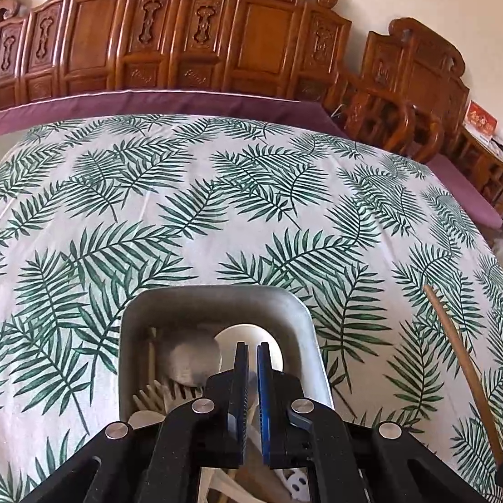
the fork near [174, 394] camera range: 0.162 metres
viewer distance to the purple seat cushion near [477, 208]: 0.805 metres
